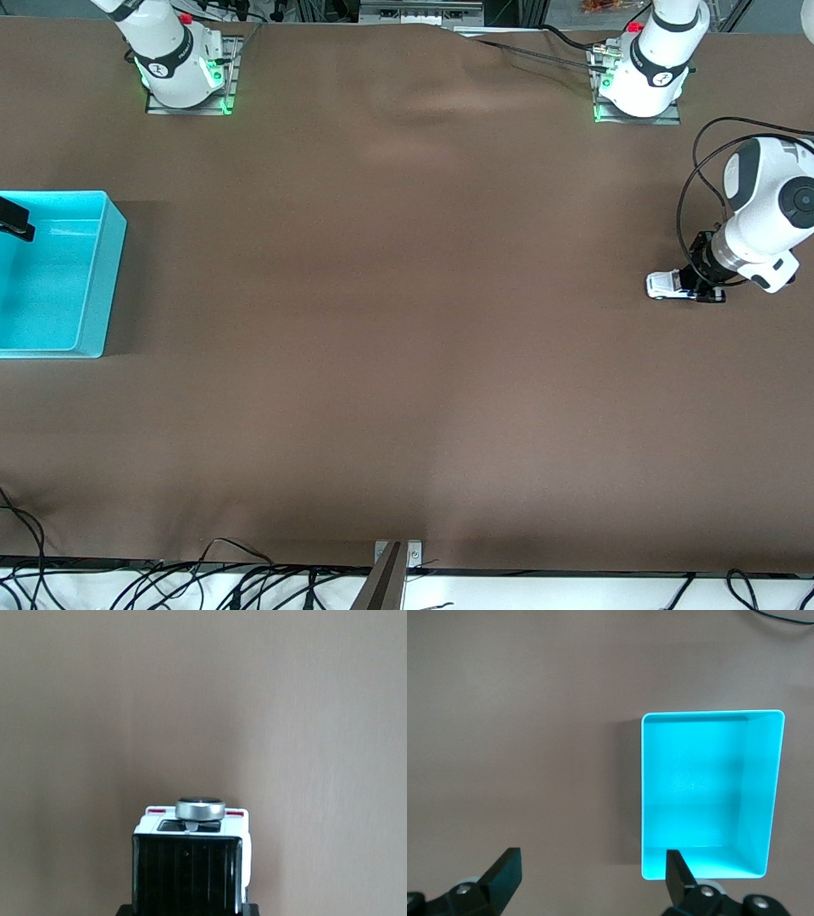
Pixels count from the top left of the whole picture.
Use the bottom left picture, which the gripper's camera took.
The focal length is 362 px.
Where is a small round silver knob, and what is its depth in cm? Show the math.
Position in the image: (199, 809)
Edge pixels: (175, 809), (224, 812)
Size in pixels = √((224 − 175)² + (812 − 809)²) = 49 px
Real size ≈ 2.0 cm
Distance from the camera = focal length × real size ÷ size in pixels = 362 × 2.0 ÷ 49 = 14.8 cm
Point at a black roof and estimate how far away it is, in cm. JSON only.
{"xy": [186, 908], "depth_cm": 13.2}
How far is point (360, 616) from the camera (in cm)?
17.2
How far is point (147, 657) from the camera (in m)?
0.18
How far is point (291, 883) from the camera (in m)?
0.18
